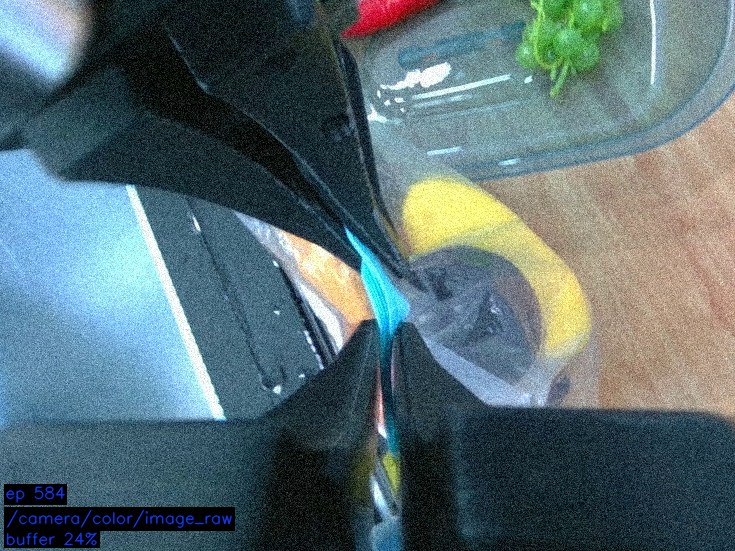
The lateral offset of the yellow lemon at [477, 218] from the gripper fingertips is 4.0 centimetres right.
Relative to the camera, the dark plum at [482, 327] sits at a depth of 18.6 centimetres.
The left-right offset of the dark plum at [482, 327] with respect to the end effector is 3.7 centimetres right.
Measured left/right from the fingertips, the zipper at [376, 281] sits 0.2 centimetres left.
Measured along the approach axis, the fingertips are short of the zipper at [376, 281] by 1.4 centimetres.
